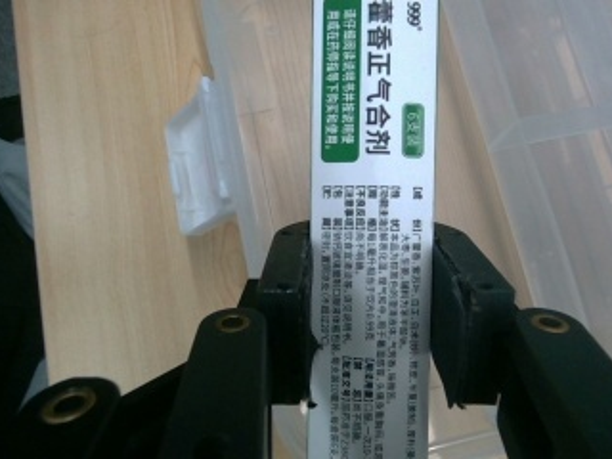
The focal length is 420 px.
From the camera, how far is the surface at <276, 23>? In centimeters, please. 32.0 cm
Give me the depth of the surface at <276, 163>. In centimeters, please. 29.8 cm
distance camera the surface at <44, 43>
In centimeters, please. 32.2 cm
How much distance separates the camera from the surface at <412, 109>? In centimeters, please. 9.1 cm
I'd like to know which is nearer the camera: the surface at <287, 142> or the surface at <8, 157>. The surface at <287, 142>
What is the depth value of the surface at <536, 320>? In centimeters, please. 6.9 cm
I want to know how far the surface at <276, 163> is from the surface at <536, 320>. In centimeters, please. 24.4 cm
